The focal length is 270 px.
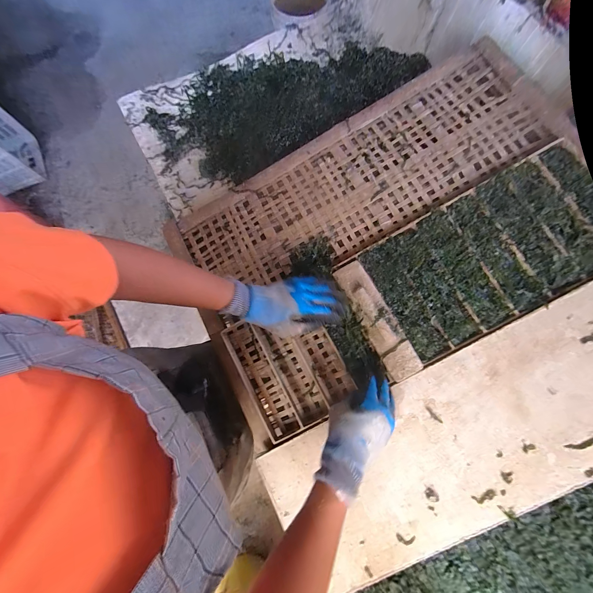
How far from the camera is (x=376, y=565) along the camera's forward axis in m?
0.43

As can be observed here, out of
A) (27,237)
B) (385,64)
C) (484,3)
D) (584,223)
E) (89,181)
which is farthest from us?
(89,181)

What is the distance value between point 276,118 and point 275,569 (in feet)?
2.74

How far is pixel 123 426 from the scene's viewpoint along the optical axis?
7.65 inches

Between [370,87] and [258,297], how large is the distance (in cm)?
68.4

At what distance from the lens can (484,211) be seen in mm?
485

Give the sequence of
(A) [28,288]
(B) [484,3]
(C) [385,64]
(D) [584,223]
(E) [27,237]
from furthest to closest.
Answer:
(C) [385,64] > (B) [484,3] > (D) [584,223] > (E) [27,237] > (A) [28,288]

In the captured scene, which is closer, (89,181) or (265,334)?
(265,334)

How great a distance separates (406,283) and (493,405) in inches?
9.30

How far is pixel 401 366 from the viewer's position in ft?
1.53

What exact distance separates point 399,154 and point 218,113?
520mm

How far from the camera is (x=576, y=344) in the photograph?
1.396ft

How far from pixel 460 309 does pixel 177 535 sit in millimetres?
486

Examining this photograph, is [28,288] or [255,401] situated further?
[255,401]

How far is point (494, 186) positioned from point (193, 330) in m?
1.25

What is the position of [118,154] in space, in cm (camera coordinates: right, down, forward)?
(-98.3, -78.5, 150.8)

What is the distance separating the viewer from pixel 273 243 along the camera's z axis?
567 mm

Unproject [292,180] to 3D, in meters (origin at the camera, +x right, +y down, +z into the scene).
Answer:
(-0.009, -0.252, 0.591)

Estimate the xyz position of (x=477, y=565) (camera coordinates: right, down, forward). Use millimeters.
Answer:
(274, 407, 414)

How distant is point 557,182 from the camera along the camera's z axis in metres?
0.48

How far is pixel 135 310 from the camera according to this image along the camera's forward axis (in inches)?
51.27

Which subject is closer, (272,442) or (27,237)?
(27,237)

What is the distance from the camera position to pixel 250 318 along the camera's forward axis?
428 millimetres
